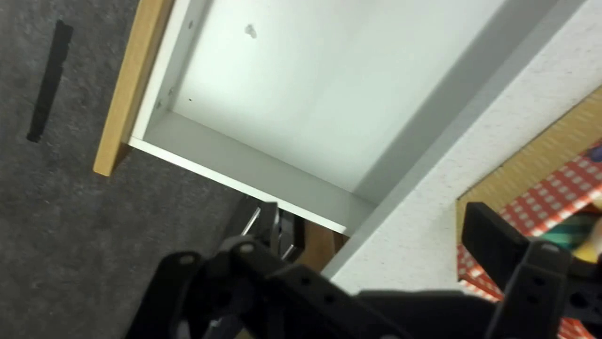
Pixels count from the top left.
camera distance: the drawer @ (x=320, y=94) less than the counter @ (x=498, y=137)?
No.
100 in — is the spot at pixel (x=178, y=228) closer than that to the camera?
Yes.
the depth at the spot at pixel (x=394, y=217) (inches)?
~14.5 in.
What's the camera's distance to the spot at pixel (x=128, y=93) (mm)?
~332 mm.
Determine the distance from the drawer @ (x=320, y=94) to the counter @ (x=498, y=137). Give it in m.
~0.223 m.
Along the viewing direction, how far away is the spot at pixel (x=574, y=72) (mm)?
~283 mm.
